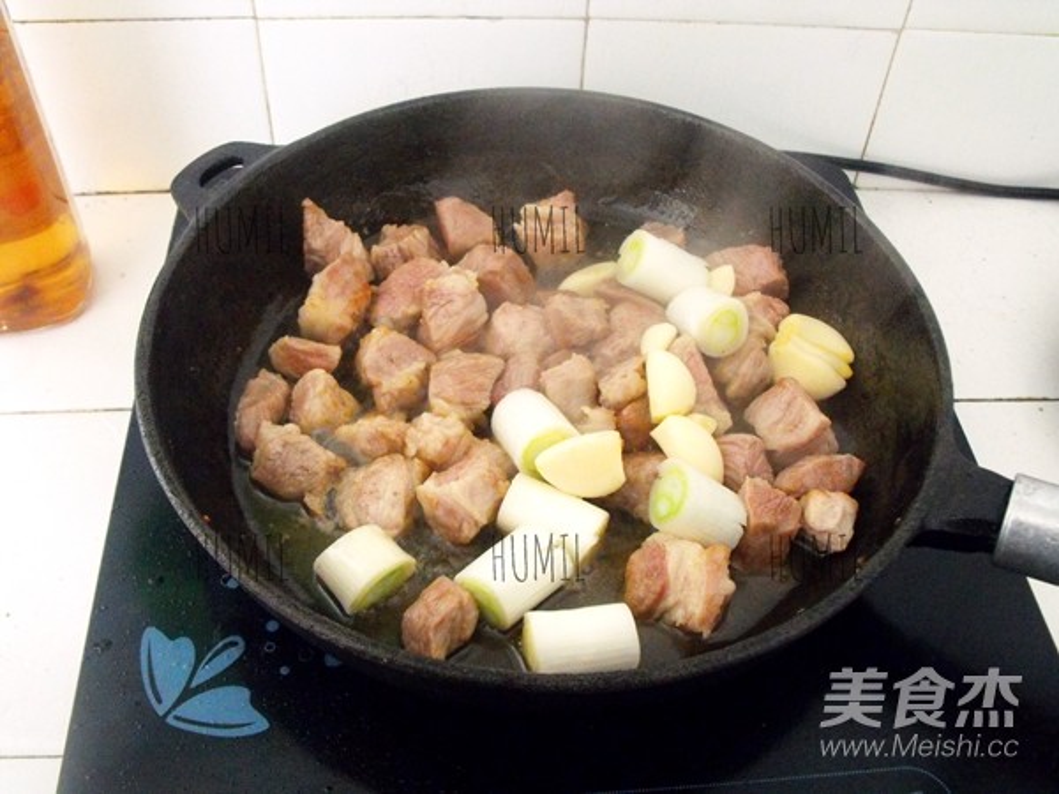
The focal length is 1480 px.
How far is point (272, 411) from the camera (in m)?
0.61
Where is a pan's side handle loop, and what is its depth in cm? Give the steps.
Position in the image: (214, 173)
Edges: (173, 200), (267, 143)
Span in the image = sqrt((267 - 173)^2 + (200 - 143)^2) = 110 px
Actual span: about 4.7 cm
Depth = focal length * actual span / span in the image = 1480 * 4.7 / 110 = 63.2 cm
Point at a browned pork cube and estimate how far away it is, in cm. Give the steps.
Position in the image: (678, 583)
Edges: (625, 567), (731, 597)
Span in the image = sqrt((731 - 625)^2 + (597 - 567)^2) = 110 px
Actual span: about 4.0 cm
Depth = focal length * actual span / span in the image = 1480 * 4.0 / 110 = 53.8 cm
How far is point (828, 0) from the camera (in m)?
0.68
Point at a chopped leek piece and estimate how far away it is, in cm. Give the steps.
Position in the image: (581, 639)
Edges: (523, 641), (638, 637)
Span in the image = sqrt((638 - 523)^2 + (641 - 637)^2) = 115 px
Actual span: about 4.1 cm
Depth = focal length * actual span / span in the image = 1480 * 4.1 / 115 = 52.8 cm
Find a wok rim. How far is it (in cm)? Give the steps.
Position in the image: (523, 680)
Edges: (135, 411), (925, 503)
Span in the image = sqrt((925 - 135)^2 + (503 - 411)^2) = 795 px
Actual span: about 25.8 cm
Depth = focal length * actual span / span in the image = 1480 * 25.8 / 795 = 48.0 cm
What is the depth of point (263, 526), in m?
0.58
